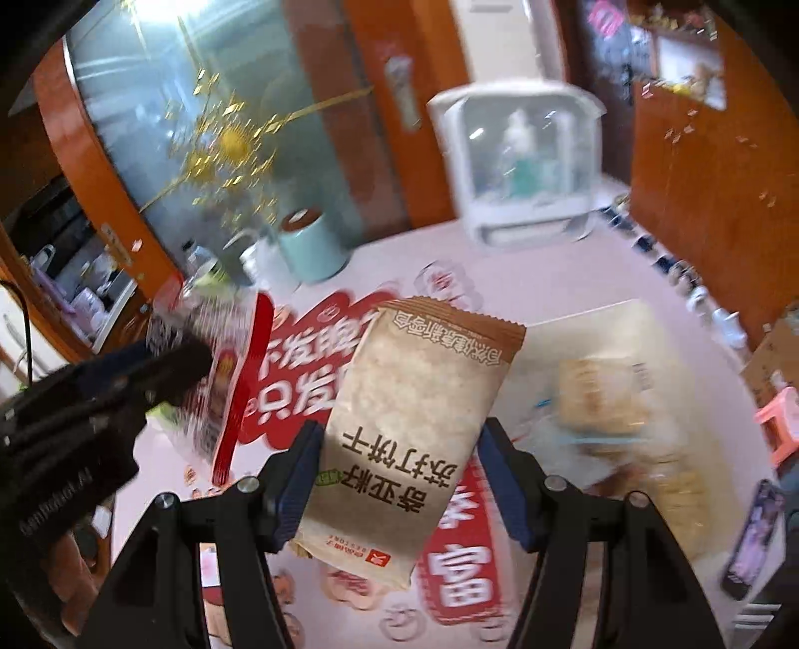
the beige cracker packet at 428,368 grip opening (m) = 0.056
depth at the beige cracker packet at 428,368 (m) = 0.115
